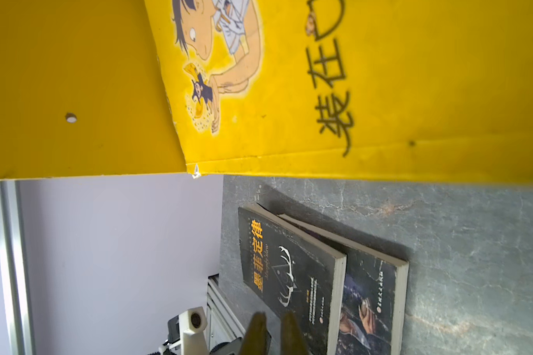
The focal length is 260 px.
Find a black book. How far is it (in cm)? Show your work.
Location: (292, 267)
Edges: (238, 210), (340, 316)
Span in pixels = sqrt((340 - 238)^2 + (316 - 210)^2) = 147 px
Real span: about 21.9 cm
Distance = focal length * real span / span in pixels = 260 * 21.9 / 147 = 38.7 cm
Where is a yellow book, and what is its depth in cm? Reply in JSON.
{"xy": [424, 66], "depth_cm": 6.6}
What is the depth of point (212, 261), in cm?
70.4
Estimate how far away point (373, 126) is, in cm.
8.2
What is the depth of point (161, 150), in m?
0.20
